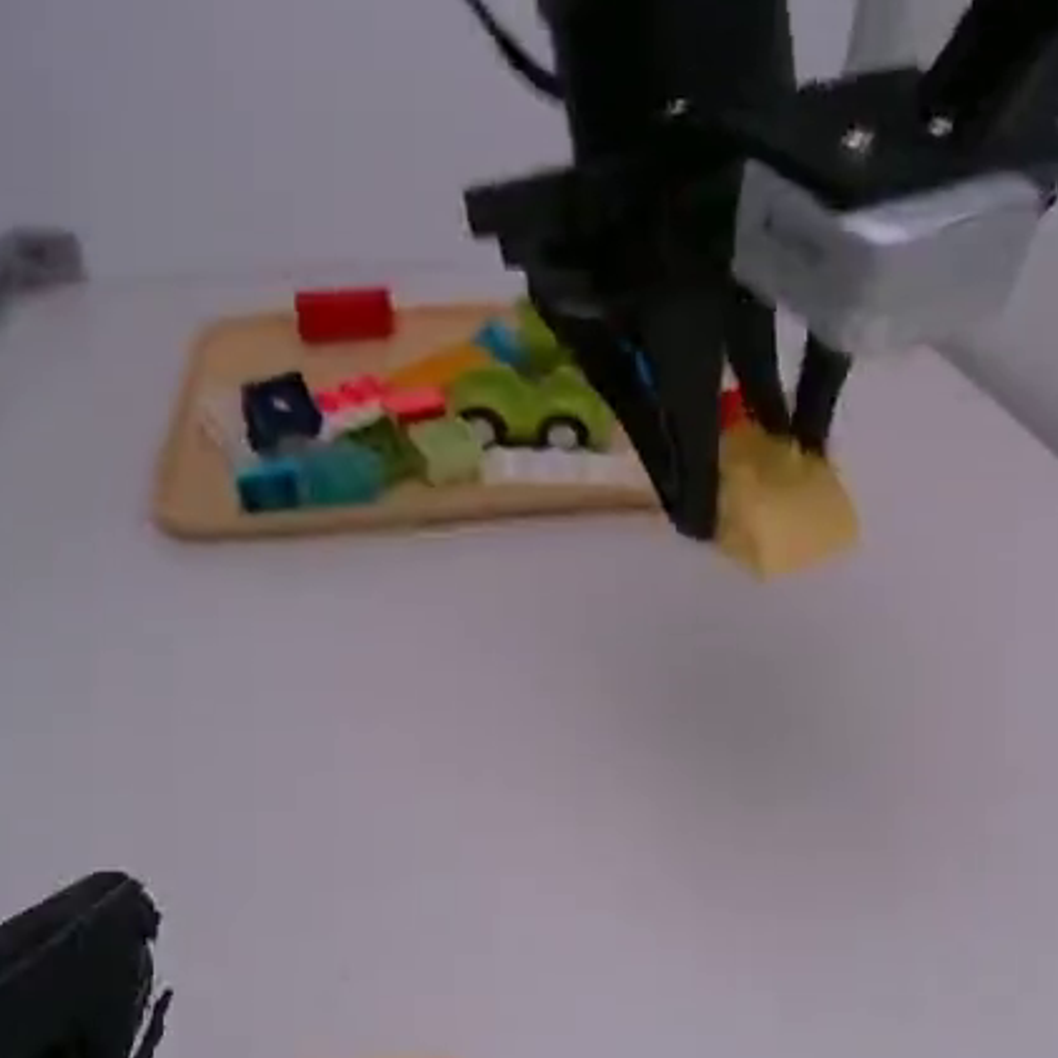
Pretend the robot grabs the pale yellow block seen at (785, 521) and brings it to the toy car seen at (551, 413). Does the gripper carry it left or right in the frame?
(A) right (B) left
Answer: B
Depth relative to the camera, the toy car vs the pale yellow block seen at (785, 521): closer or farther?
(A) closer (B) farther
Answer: B
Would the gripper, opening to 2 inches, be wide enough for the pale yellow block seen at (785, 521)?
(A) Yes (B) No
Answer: A
